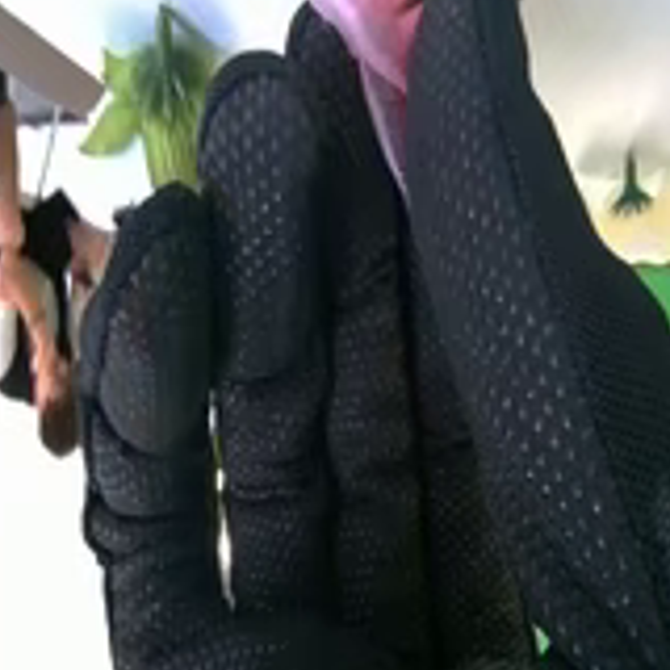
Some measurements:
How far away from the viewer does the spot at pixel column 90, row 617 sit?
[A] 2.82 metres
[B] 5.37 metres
A
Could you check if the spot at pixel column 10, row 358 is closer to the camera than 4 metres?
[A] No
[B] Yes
B
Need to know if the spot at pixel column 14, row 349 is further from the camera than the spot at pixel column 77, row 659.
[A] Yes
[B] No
B
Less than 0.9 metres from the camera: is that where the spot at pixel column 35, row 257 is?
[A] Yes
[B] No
B
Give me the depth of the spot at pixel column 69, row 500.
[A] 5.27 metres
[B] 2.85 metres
B
